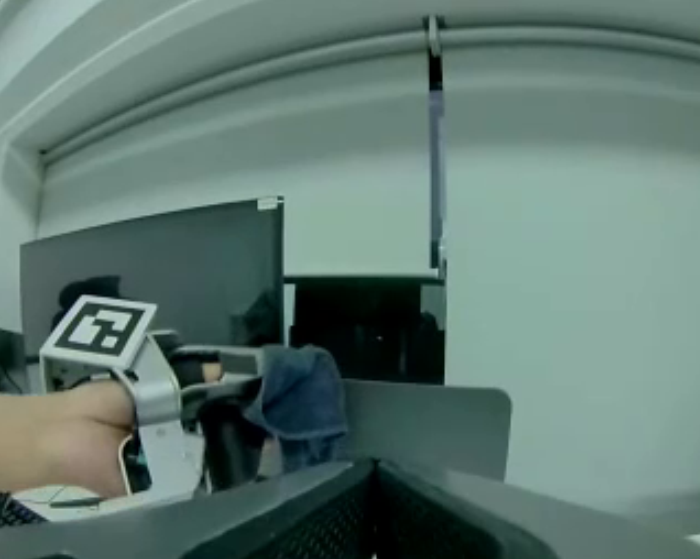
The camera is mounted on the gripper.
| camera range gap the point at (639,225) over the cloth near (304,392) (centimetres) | 29.7 |
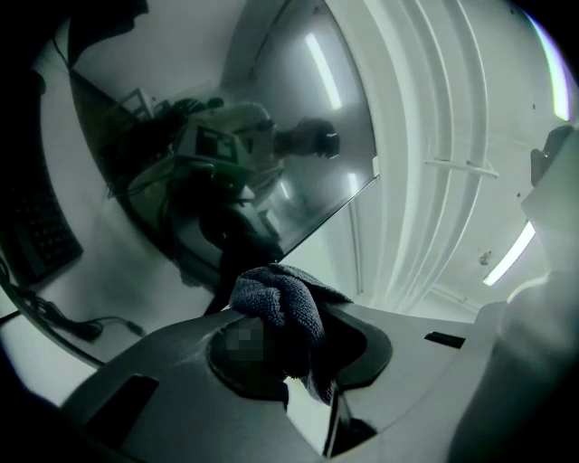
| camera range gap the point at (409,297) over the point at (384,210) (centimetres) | 56.0 |
